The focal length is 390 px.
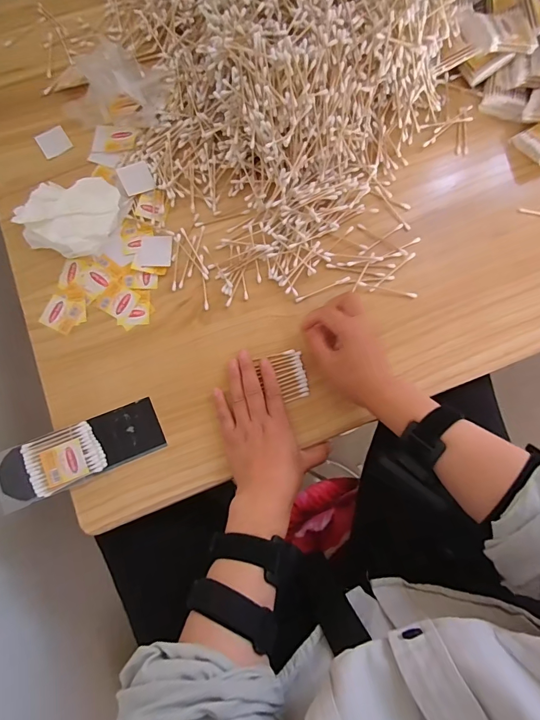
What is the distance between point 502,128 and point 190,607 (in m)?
0.67

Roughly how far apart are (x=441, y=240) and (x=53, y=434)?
1.703ft

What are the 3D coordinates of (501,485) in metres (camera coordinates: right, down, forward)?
(0.176, 0.095, 0.309)

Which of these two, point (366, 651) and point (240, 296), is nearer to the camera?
point (366, 651)

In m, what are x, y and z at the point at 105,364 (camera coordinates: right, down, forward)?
(-0.194, 0.005, 0.443)

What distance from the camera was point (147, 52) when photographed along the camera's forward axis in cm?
52.8

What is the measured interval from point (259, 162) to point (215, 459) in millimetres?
367

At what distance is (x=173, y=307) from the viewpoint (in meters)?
0.46

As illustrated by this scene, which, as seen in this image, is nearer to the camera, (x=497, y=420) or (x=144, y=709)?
(x=144, y=709)

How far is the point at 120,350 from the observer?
446 millimetres

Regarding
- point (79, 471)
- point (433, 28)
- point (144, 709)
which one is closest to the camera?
point (144, 709)

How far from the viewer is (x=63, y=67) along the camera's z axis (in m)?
0.52

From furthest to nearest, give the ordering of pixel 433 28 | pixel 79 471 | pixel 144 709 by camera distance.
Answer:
pixel 433 28, pixel 79 471, pixel 144 709

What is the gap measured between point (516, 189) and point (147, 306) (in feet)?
1.65

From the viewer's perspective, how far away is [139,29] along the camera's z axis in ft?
1.75

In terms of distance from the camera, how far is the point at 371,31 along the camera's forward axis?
1.475 feet

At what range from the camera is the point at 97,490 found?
16.17 inches

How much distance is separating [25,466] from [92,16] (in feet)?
2.10

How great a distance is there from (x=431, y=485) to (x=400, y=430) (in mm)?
59

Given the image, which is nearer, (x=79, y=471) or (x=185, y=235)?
(x=79, y=471)

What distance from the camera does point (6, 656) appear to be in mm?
453

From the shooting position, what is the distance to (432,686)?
0.697ft

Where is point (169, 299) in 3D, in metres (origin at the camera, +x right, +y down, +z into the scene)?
(-0.123, -0.075, 0.460)
